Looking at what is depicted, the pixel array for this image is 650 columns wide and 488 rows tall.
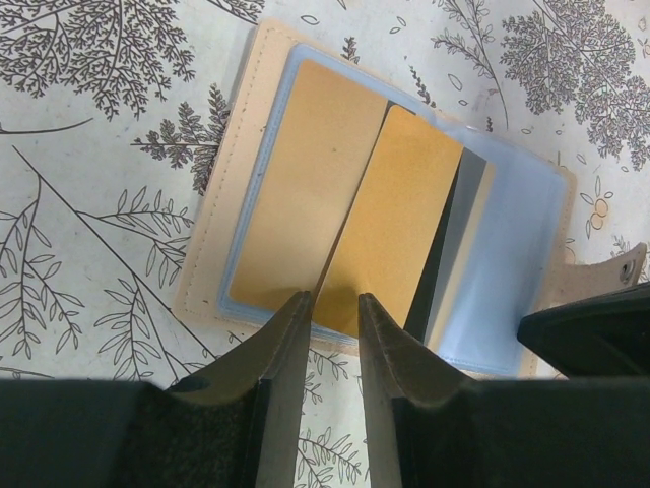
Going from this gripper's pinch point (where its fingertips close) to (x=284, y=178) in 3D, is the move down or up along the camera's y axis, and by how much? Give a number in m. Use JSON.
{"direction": "up", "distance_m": 0.043}

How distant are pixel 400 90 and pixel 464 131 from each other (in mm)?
32

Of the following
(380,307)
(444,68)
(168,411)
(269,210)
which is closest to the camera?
(168,411)

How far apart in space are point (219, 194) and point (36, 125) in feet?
0.18

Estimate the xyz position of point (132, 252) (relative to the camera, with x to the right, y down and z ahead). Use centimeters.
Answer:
(-6.0, 0.3, 13.9)

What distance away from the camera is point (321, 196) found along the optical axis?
0.15 metres

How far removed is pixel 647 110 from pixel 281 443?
263 mm

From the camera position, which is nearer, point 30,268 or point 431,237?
point 30,268

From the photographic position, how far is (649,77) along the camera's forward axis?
234 millimetres

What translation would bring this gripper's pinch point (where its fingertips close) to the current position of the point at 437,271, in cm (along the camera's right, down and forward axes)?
(4.1, -0.9, 2.1)

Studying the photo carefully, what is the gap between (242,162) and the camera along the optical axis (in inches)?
5.96

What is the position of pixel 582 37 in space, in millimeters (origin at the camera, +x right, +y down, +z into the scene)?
(131, -105, 216)

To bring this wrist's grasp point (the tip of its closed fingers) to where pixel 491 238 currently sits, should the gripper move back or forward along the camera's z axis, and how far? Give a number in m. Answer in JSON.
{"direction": "forward", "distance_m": 0.033}

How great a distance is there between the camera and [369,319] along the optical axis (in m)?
0.12

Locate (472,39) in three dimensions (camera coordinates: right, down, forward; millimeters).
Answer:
(65, -90, 190)

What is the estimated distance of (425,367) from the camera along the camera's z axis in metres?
0.08

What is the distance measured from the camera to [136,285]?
0.14m

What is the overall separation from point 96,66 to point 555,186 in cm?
18.7

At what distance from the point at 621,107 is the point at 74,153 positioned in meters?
0.25

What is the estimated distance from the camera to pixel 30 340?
0.421 ft

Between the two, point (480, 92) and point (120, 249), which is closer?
point (120, 249)

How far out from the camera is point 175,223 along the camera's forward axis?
0.14m

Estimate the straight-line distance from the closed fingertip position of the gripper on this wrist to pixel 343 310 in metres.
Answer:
0.009

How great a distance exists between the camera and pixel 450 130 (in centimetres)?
17.8

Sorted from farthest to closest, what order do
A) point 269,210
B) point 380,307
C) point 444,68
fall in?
1. point 444,68
2. point 269,210
3. point 380,307

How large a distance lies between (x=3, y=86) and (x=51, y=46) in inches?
0.71

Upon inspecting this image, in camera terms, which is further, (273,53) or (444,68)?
(444,68)
